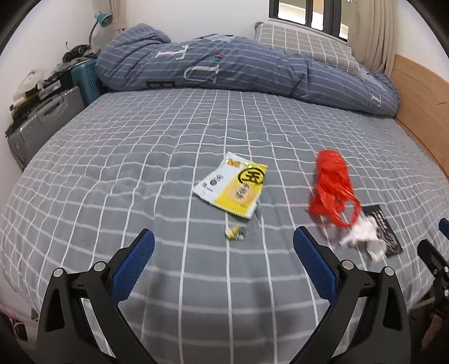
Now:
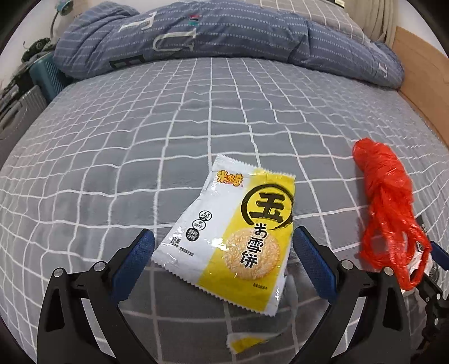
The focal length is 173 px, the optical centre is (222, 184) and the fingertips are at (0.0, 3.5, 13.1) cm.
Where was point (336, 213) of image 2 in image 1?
[295, 188]
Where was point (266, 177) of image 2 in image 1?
[252, 165]
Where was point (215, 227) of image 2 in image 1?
[224, 181]
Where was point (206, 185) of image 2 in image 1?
[221, 164]
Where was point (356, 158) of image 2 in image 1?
[317, 162]
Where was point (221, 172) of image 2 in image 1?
[229, 160]
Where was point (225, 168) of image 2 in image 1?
[231, 158]
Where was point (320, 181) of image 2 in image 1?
[286, 172]
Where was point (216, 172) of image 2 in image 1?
[227, 159]
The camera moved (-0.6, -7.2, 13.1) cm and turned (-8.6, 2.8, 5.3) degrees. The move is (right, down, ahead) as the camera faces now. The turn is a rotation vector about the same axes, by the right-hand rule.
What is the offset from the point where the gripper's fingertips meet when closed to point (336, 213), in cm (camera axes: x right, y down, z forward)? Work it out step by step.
Match in image 1: (295, 188)
Lens distortion: too large to triangulate
Depth ≈ 13.7 cm
Right of the camera ≈ 10.8 cm
Down from the camera ≈ 2.8 cm
Offset = (right, down, depth) - fingertips = (10.8, 2.8, 13.7) - (0.0, 3.5, 13.1) = (10.8, -0.7, 0.6) cm
If I closed now, would that point be between the fingertips? no
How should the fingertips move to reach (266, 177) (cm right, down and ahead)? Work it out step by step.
Match in image 1: (252, 165)
Lens distortion: small
Corrected for the turn = (252, 165) rotated by (8.6, -2.8, -5.3) degrees = (241, 136)
Parallax in y = 136 - 177 = -41 px
Pixels from centre = 136 - 184 = -48 px
Depth = (focal length * move down - pixels from centre * move ahead) / parallax = (173 * (-7.2) - (-48) * 13.1) / (-41) = (-1245.6 - (-628.8)) / (-41) = -616.8 / (-41) = 15.0 cm
Right of the camera = (x - centre x) * depth / focal length = (266 - 222) * 15.0 / 173 = 3.8 cm
Down from the camera = (y - centre y) * depth / focal length = (177 - 184) * 15.0 / 173 = -0.6 cm
Offset = (right, down, depth) - fingertips = (3.8, -0.6, 15.0) - (0.0, 3.5, 13.1) = (3.8, -4.1, 1.9) cm
If I closed now, would that point be between the fingertips? no
